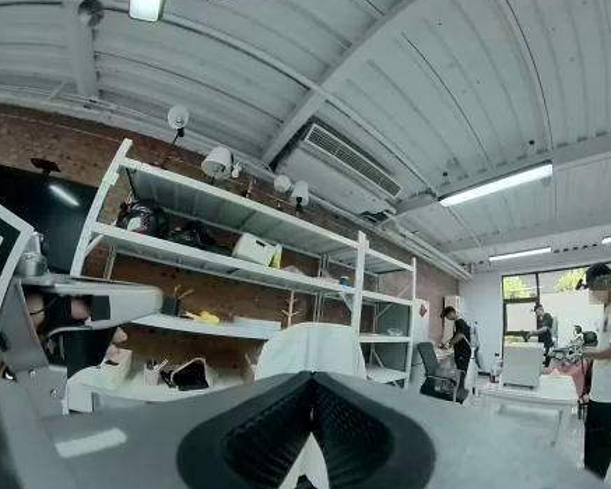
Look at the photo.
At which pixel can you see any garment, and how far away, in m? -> (306,349), 0.7 meters
